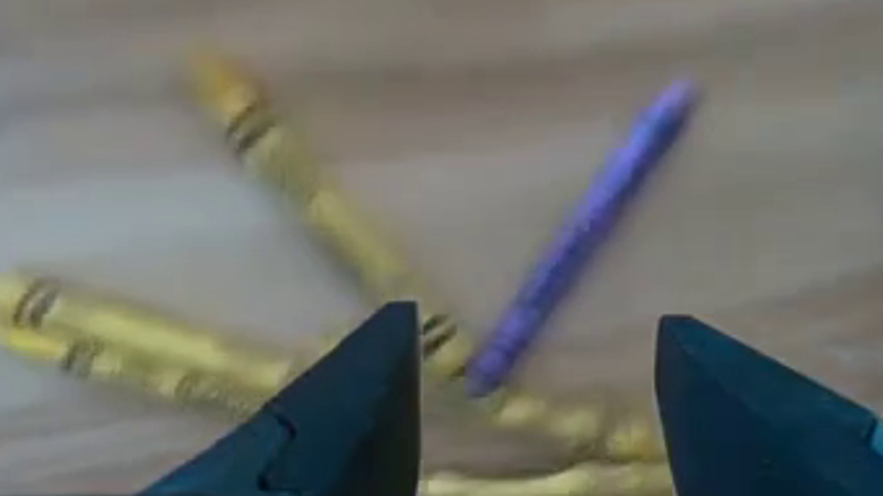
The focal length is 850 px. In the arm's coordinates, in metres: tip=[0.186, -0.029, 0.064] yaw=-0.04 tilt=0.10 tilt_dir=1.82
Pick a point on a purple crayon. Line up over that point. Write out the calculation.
Purple crayon: at (580, 235)
Going straight down, the gripper lands at: (538, 187)
Offset right in the image ~ 0.009 m
Offset up in the image ~ -0.012 m
Image right, in the arm's axes = (cos(yaw), sin(yaw)) = (cos(-0.04), sin(-0.04)) = (0.999, -0.040)
Image up, in the arm's axes = (-sin(yaw), cos(yaw)) = (0.040, 0.999)
Move = offset right * image right + offset up * image up = 0.009 * (0.999, -0.040) + (-0.012) * (0.040, 0.999) = (0.009, -0.012) m
Goal = tip + move = (0.186, -0.029) + (0.009, -0.012) = (0.195, -0.041) m
Distance to move = sqrt(0.009**2 + (-0.012)**2) = 0.015 m
Lined up before moving (within 0.02 m)? 0.015 < 0.02, so yes
